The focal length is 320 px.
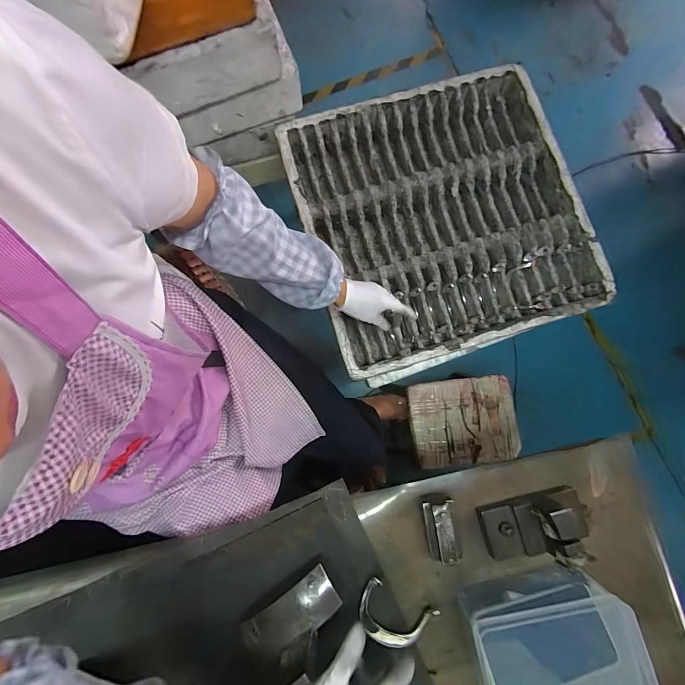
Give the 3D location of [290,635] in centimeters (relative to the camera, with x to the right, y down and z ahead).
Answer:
(-6.0, 33.6, 36.9)

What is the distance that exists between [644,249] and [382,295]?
4.616 feet

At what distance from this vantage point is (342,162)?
2.288ft

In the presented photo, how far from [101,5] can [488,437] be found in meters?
1.007

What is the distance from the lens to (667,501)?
3.977 ft

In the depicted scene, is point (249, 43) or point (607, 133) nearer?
point (249, 43)

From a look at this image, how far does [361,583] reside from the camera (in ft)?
1.402

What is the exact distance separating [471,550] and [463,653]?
133 mm

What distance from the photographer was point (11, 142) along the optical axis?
0.146 meters

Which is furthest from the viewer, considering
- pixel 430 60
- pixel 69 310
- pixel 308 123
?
pixel 430 60

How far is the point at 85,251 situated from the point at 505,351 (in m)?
1.431

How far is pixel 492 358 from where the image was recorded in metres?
1.355

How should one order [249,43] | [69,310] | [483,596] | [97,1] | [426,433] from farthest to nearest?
[426,433] > [249,43] > [483,596] > [97,1] > [69,310]

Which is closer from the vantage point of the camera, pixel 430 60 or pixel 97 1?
pixel 97 1

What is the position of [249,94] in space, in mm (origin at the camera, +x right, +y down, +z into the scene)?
(-167, -445, 578)

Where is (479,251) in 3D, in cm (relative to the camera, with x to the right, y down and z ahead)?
(27.4, -18.3, 64.5)

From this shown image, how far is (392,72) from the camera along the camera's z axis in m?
1.565

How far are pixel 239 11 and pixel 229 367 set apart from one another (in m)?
0.511

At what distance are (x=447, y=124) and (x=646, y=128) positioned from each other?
5.005 ft

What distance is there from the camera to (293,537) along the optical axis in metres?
0.433

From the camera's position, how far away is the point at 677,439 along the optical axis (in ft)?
3.910

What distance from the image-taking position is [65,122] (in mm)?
157
